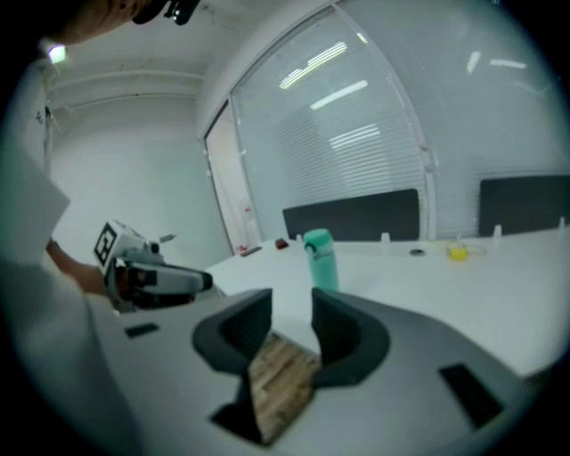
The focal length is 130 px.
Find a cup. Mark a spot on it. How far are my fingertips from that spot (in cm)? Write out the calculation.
Where the fingertips would meet: at (278, 288), depth ≈ 10.7 cm
Cup: at (320, 260), depth ≈ 26.2 cm
Ahead = object depth - fingertip depth = 26.2 - 10.7 = 15.5 cm
Right of the fingertips ≈ 7.4 cm
Down from the fingertips ≈ 1.9 cm
Straight-line distance = √(ahead² + right² + down²) = √(15.5² + 7.4² + 1.9²) = 17.3 cm
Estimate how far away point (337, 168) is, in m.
0.66
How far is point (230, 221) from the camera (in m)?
2.26
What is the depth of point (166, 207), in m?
1.39
